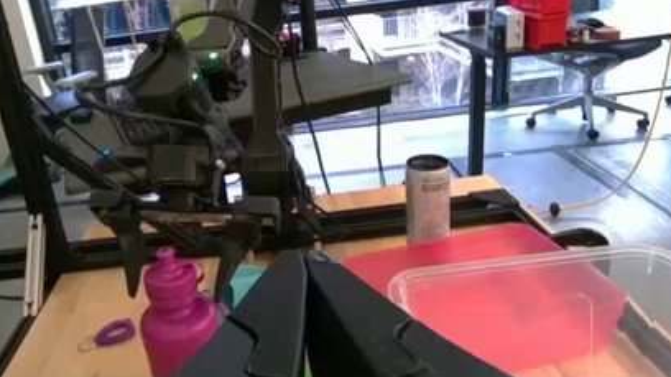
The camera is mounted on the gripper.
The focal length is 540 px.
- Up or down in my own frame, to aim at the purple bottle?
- In image space, the end effector points at the purple bottle after moving down.
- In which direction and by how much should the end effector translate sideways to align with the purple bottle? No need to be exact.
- I need to move sideways to line up with the purple bottle, and the move is 0.08m left.
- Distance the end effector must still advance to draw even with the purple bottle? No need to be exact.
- The gripper's remaining advance to be level with the purple bottle is 0.29m.
